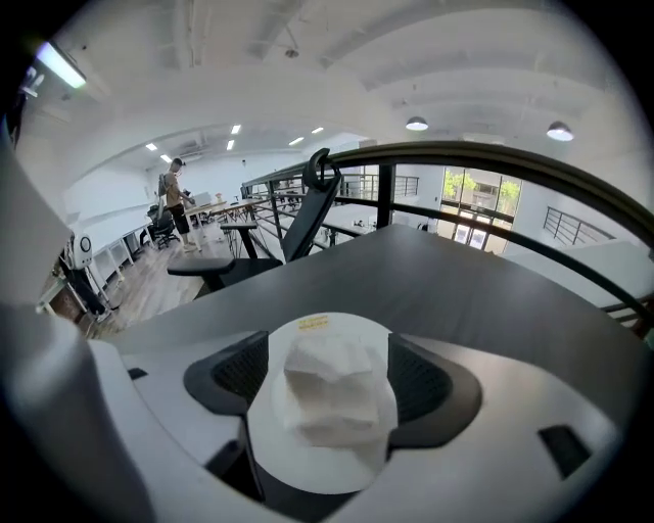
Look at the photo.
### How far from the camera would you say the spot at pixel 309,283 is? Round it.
25cm

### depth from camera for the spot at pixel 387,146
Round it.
47cm

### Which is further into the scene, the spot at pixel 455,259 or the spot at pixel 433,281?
the spot at pixel 455,259

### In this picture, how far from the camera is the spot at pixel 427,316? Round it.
17cm

